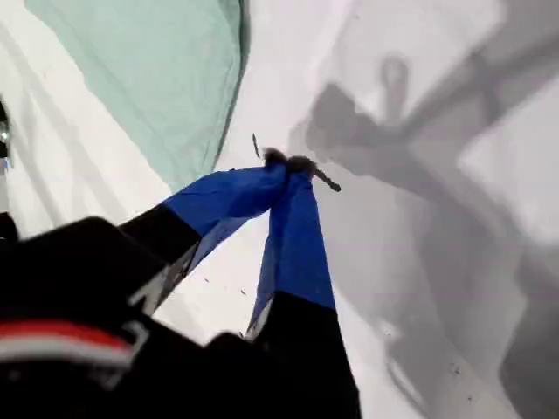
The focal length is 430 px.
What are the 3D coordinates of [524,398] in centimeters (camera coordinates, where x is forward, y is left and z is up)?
(14.3, -8.2, -6.3)

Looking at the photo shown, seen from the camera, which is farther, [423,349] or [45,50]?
[45,50]

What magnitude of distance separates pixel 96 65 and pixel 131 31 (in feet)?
0.202

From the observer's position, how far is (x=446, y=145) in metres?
0.133

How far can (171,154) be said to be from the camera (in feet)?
0.824

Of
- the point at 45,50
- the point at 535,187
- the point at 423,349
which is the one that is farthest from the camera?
the point at 45,50

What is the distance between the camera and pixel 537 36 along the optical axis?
4.29 inches

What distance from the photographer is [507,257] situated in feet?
0.431

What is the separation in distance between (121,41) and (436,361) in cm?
22.9

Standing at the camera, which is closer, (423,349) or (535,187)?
(535,187)

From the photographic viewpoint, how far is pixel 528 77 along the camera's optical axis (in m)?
0.113

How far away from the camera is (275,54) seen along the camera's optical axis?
17.1 centimetres

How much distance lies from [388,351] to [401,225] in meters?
0.058

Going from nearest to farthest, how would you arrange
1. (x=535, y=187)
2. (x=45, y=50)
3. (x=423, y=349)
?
(x=535, y=187) → (x=423, y=349) → (x=45, y=50)

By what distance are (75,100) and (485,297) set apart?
1.030 feet

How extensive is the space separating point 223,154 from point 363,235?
0.088 metres

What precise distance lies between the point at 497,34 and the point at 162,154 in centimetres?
19.3

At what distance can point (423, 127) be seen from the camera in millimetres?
136

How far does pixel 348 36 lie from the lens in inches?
5.70

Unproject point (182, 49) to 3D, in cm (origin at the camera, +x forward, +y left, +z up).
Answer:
(21.1, 4.6, 7.9)

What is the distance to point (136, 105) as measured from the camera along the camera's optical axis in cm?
26.1

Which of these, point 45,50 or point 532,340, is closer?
point 532,340

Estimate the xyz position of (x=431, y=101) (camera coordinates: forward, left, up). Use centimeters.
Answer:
(13.2, -4.7, 3.3)
